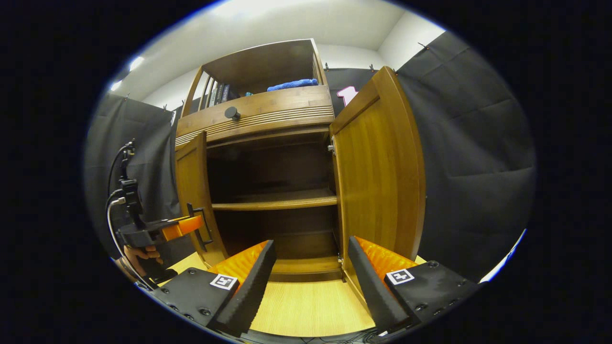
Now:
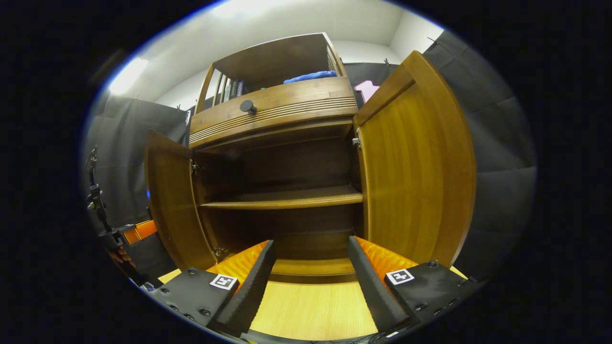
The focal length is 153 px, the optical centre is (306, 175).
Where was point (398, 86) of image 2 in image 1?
[366, 100]
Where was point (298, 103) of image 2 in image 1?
[279, 111]
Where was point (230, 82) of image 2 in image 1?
[217, 86]
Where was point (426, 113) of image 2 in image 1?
[386, 127]
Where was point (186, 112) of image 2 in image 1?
[172, 113]
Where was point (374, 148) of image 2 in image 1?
[345, 155]
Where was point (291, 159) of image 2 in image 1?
[272, 162]
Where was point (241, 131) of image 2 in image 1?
[225, 136]
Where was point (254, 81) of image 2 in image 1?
[241, 84]
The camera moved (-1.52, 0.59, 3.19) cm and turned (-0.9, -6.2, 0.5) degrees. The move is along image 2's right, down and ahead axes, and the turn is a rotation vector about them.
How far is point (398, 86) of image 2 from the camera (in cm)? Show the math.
In image 1: (366, 100)
Lens distortion: too large to triangulate
Depth ≈ 13.6 cm
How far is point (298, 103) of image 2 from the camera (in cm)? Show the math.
In image 1: (279, 111)
Lens distortion: too large to triangulate
Depth ≈ 37.4 cm
